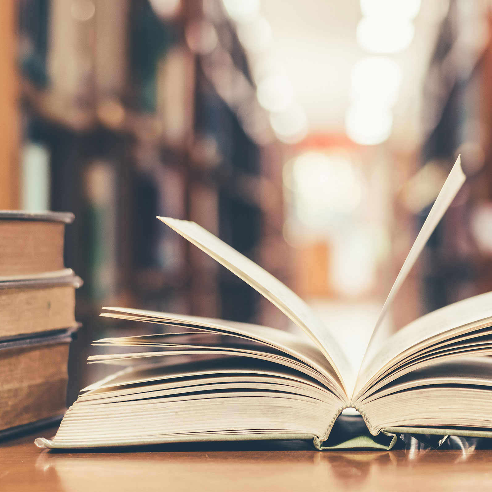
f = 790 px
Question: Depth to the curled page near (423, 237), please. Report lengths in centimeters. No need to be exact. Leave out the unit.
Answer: 40

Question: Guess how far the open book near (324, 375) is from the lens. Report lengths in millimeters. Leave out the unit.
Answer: 387

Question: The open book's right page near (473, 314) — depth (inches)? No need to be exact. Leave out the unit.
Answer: 16

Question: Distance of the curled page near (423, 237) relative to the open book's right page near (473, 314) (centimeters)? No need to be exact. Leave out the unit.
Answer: 5

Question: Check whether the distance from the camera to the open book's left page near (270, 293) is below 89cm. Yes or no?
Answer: yes

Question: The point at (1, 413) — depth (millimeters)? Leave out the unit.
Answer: 402

